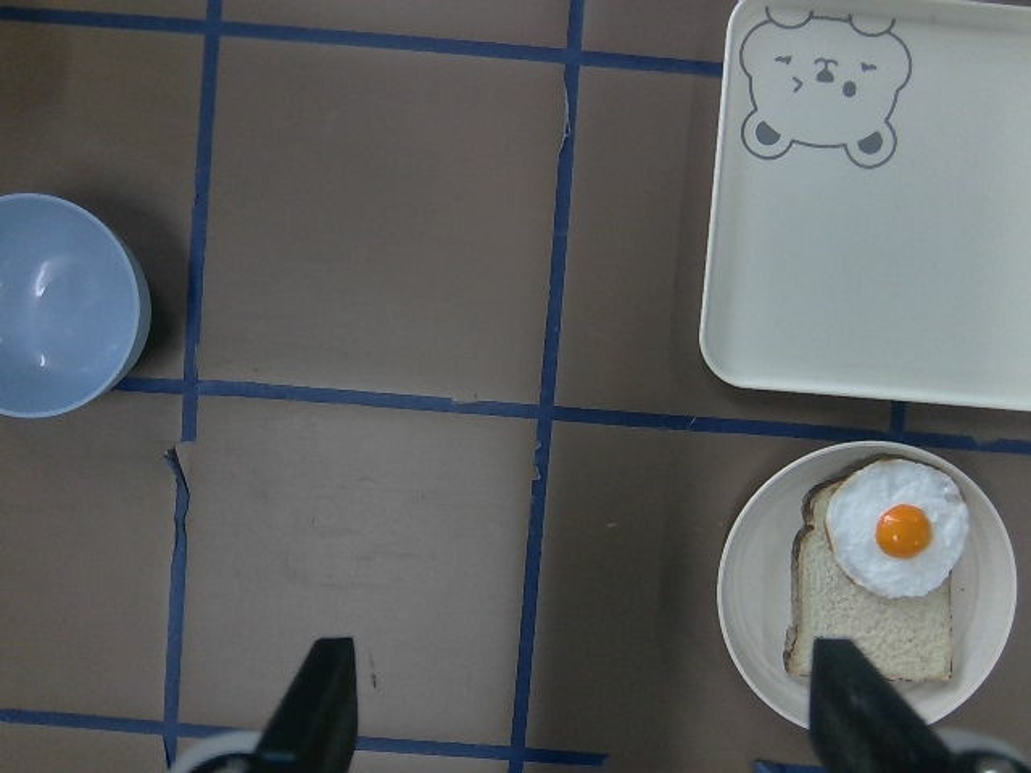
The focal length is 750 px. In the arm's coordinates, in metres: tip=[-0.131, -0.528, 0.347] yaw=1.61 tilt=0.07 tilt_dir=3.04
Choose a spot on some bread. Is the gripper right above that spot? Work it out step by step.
Bread: at (904, 635)
Going straight down, the gripper lands at: (533, 454)
Offset right in the image ≈ 0.244 m
Offset up in the image ≈ -0.120 m
Image right, in the arm's axes = (cos(yaw), sin(yaw)) = (cos(1.61), sin(1.61)) = (-0.039, 0.999)
Image up, in the arm's axes = (-sin(yaw), cos(yaw)) = (-0.999, -0.039)
Move = offset right * image right + offset up * image up = 0.244 * (-0.039, 0.999) + (-0.120) * (-0.999, -0.039) = (0.110, 0.248) m
New position = tip + move = (-0.131, -0.528) + (0.110, 0.248) = (-0.021, -0.280) m
Distance to move = sqrt(0.110^2 + 0.248^2) = 0.271 m
Lined up (within 0.02 m)? 0.271 >= 0.02, so no
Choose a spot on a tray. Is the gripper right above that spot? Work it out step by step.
Tray: at (867, 264)
Going straight down, the gripper lands at: (533, 454)
Offset right in the image ≈ 0.226 m
Offset up in the image ≈ 0.127 m
Image right, in the arm's axes = (cos(yaw), sin(yaw)) = (cos(1.61), sin(1.61)) = (-0.039, 0.999)
Image up, in the arm's axes = (-sin(yaw), cos(yaw)) = (-0.999, -0.039)
Move = offset right * image right + offset up * image up = 0.226 * (-0.039, 0.999) + 0.127 * (-0.999, -0.039) = (-0.136, 0.221) m
New position = tip + move = (-0.131, -0.528) + (-0.136, 0.221) = (-0.267, -0.307) m
Distance to move = sqrt((-0.136)^2 + 0.221^2) = 0.259 m
Lined up (within 0.02 m)? 0.259 >= 0.02, so no
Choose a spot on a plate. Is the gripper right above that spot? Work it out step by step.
Plate: at (753, 586)
Going straight down, the gripper lands at: (533, 454)
Offset right in the image ≈ 0.148 m
Offset up in the image ≈ -0.090 m
Image right, in the arm's axes = (cos(yaw), sin(yaw)) = (cos(1.61), sin(1.61)) = (-0.039, 0.999)
Image up, in the arm's axes = (-sin(yaw), cos(yaw)) = (-0.999, -0.039)
Move = offset right * image right + offset up * image up = 0.148 * (-0.039, 0.999) + (-0.090) * (-0.999, -0.039) = (0.084, 0.151) m
New position = tip + move = (-0.131, -0.528) + (0.084, 0.151) = (-0.047, -0.377) m
Distance to move = sqrt(0.084^2 + 0.151^2) = 0.173 m
Lined up (within 0.02 m)? 0.173 >= 0.02, so no
